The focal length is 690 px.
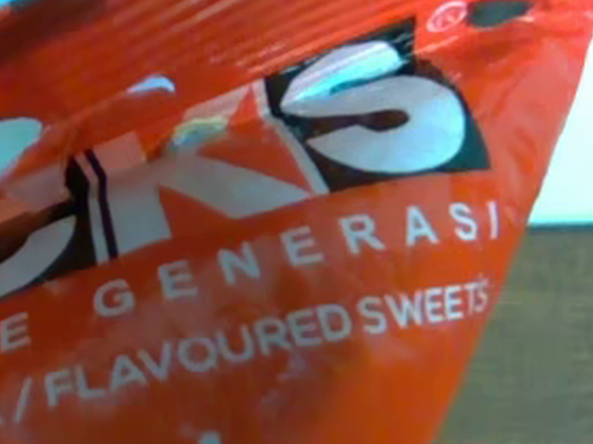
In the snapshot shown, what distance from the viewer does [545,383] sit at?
0.829ft

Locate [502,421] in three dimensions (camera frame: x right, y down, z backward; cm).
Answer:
(6.8, 6.8, -24.6)

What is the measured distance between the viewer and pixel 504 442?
0.242m

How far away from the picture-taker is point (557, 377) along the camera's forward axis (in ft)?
0.831

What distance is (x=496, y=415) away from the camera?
24.7 cm

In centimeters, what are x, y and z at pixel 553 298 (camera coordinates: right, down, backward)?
(8.9, 2.8, -26.8)

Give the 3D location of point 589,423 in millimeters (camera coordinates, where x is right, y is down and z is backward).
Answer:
(94, 67, -245)

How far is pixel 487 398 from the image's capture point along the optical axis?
0.250 metres

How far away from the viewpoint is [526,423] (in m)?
0.245

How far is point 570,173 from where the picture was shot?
26.4 cm

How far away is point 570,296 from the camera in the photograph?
268 millimetres

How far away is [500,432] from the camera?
244 mm
